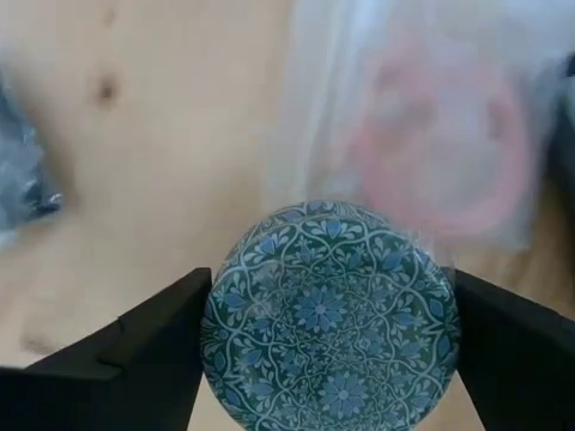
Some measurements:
Pixel 551,240 lies at roughly 15.4cm from the camera.
The z-distance from the camera to pixel 169,313 is 7.5cm.
Relative to the camera, pixel 128,285 sits at a depth of 14.1cm.
Pixel 550,360 is at a depth of 6.3cm.
A straight line from pixel 18,218 to pixel 169,313 would be 8.3cm long.
